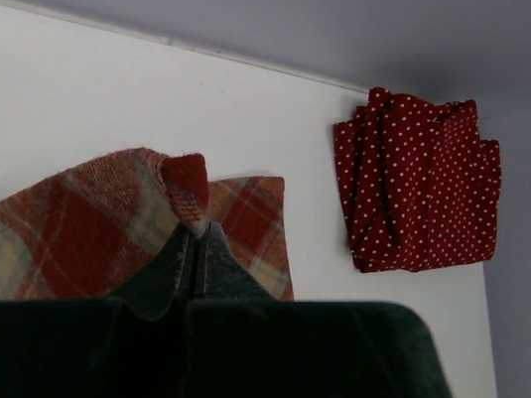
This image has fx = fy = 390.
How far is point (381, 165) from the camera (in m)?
0.436
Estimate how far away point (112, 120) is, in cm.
33.9
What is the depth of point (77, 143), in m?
0.322
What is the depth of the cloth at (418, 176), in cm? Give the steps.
Actual size ≈ 20.0 cm
Edges: (413, 95), (424, 269)
Apparent size = √((424 − 413)² + (269 − 95)²) = 174 px
Depth = focal length × actual size / apparent size = 390 × 20.0 / 174 = 44.8 cm
